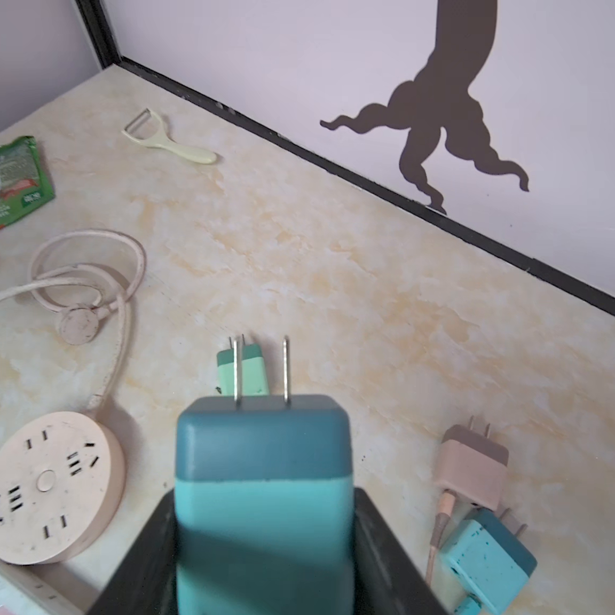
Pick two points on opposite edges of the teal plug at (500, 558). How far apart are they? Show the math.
Real size ≈ 5.1 cm
Edges: (454, 573), (528, 550)
Apparent size = √((528 - 454)² + (573 - 550)²) = 77 px
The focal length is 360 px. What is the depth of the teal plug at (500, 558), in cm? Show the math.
Depth = focal length · real size / apparent size = 360 · 5.1 / 77 = 23.8 cm
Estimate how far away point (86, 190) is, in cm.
47.8
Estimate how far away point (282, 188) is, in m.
0.460
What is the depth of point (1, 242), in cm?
44.2
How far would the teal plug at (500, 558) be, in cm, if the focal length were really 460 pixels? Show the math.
Depth = focal length · real size / apparent size = 460 · 5.1 / 77 = 30.5 cm
